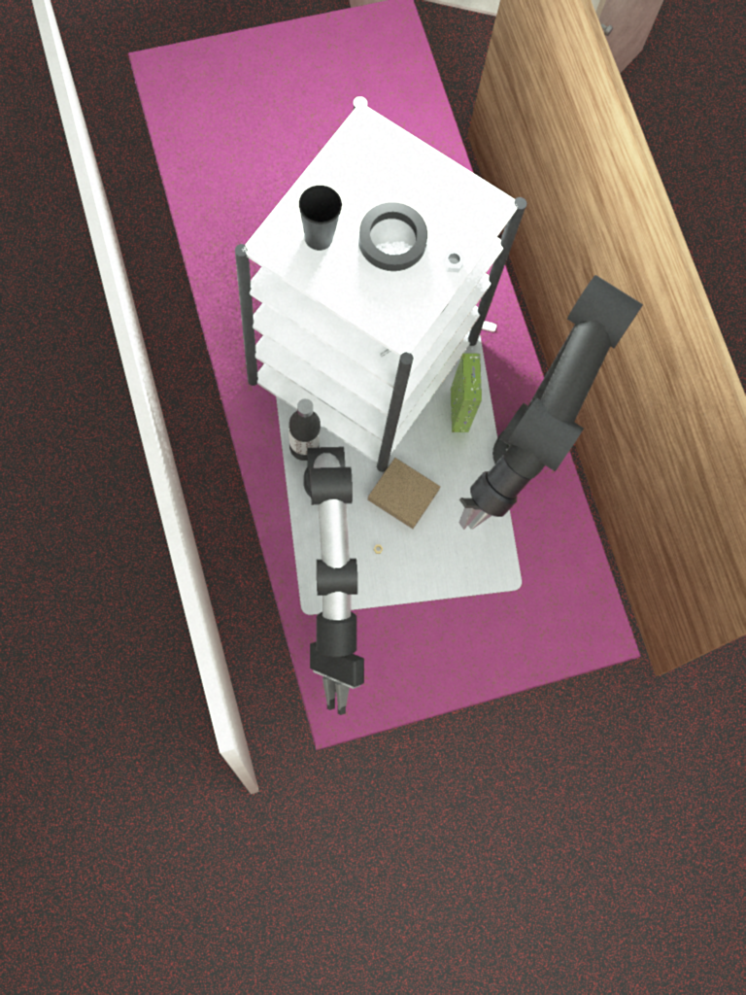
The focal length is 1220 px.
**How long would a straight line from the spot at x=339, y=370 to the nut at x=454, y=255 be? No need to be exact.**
0.3 metres

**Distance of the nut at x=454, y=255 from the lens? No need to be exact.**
2.0 metres

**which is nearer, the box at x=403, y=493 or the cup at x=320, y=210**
the cup

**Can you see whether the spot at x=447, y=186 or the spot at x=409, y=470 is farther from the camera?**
the spot at x=409, y=470

